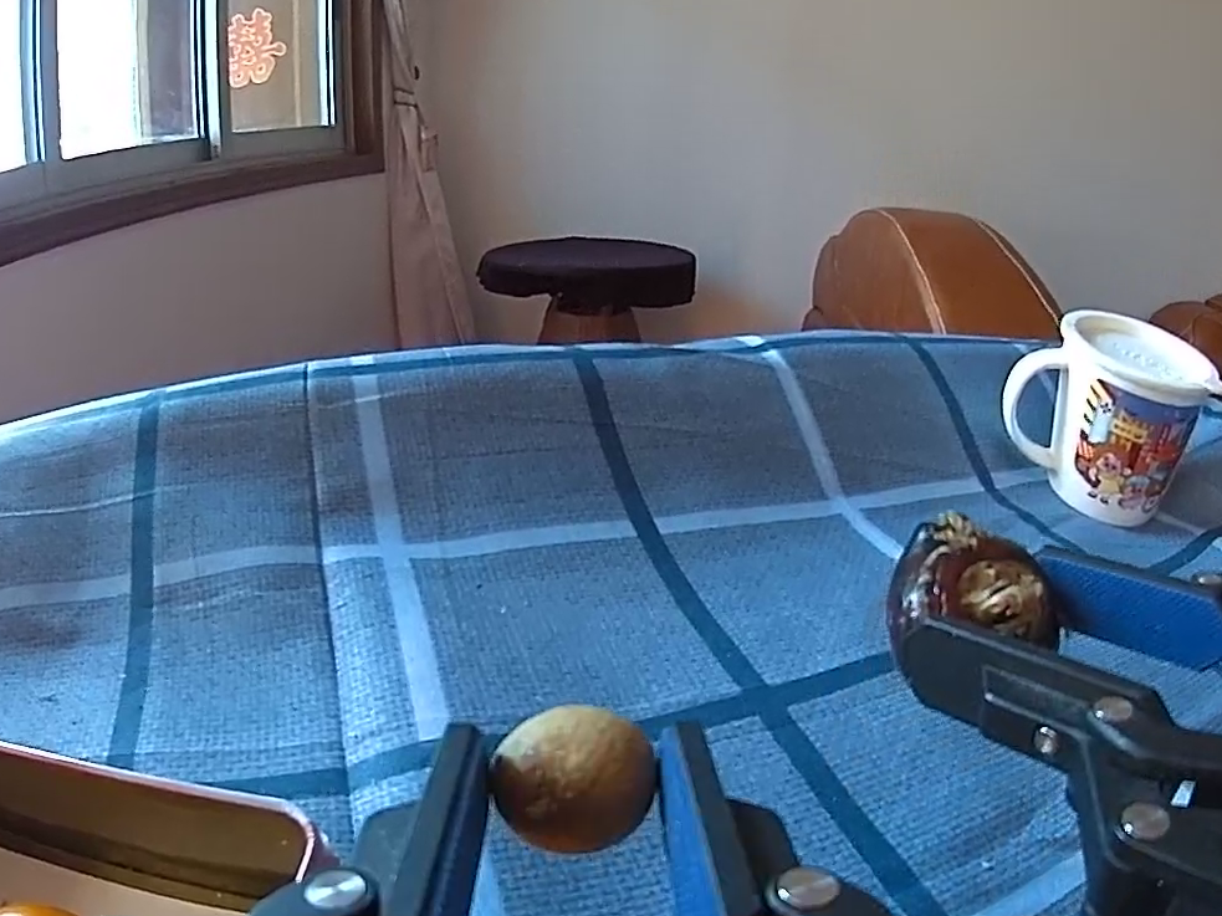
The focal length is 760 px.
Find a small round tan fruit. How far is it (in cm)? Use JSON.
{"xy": [572, 778], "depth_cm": 11.4}
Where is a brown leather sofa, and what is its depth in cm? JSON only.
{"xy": [942, 287], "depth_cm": 113.3}
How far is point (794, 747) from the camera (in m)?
0.220
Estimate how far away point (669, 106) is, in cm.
204.8
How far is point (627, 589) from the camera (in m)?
0.289
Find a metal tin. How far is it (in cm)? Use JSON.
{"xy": [122, 803], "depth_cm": 15.6}
